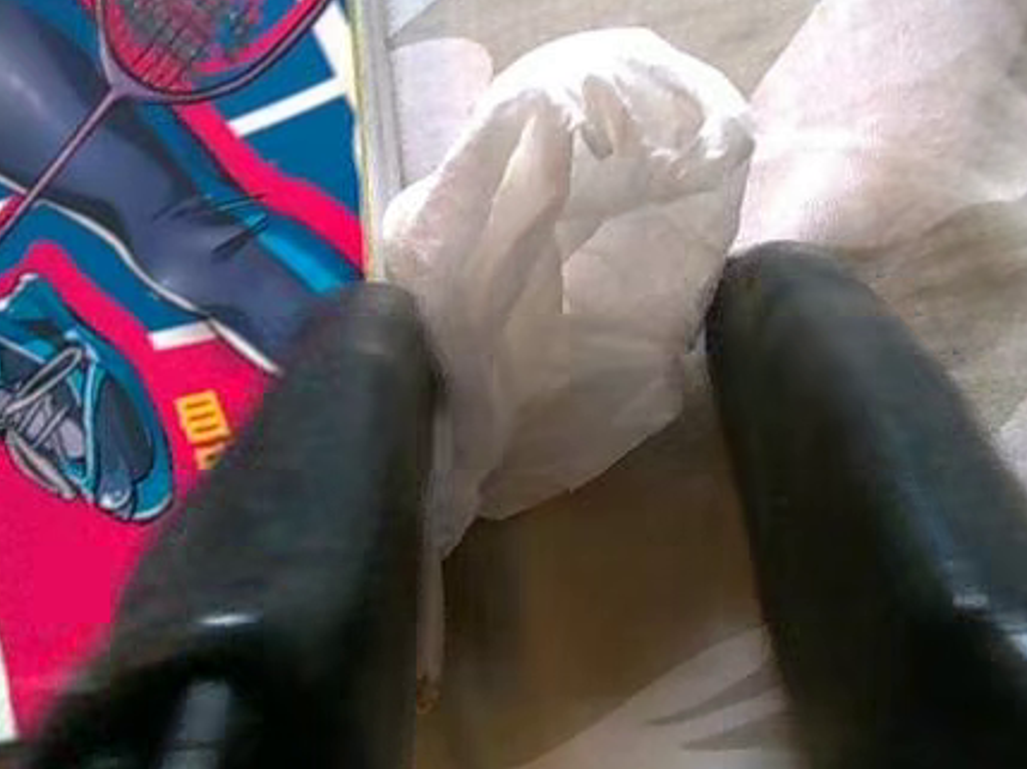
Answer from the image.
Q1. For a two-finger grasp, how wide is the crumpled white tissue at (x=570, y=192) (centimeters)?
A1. 3 cm.

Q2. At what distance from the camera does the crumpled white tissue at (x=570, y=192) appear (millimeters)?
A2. 89 mm.

